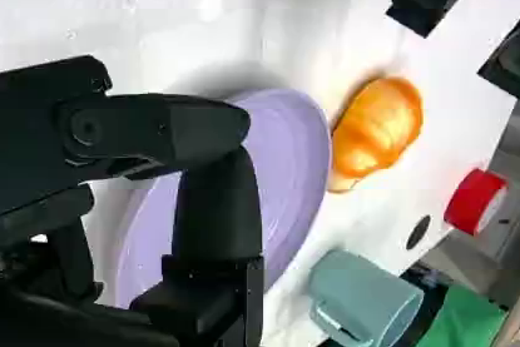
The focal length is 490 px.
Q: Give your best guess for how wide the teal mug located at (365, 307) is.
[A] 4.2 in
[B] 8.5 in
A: A
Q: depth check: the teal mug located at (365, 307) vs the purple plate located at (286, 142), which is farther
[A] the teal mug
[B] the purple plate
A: A
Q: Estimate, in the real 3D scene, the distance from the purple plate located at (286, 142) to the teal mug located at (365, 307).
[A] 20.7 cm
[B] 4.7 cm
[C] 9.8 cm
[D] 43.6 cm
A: A
